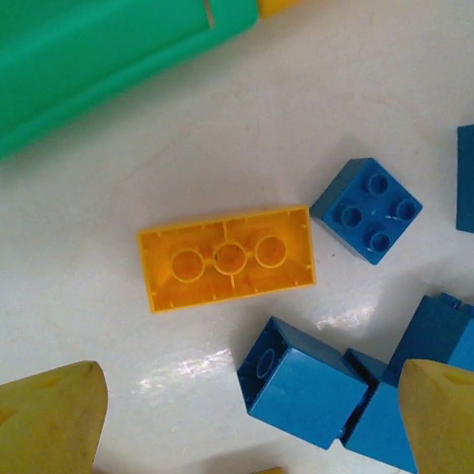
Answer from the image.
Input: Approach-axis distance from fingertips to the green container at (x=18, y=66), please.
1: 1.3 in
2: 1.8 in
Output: 2
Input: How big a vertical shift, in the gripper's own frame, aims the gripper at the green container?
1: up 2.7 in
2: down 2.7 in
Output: 1
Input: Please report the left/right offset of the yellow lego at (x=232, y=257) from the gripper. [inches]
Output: Left 0.3 in
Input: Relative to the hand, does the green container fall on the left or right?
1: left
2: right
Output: 1
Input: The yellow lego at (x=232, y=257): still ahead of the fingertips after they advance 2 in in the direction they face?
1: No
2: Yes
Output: 2
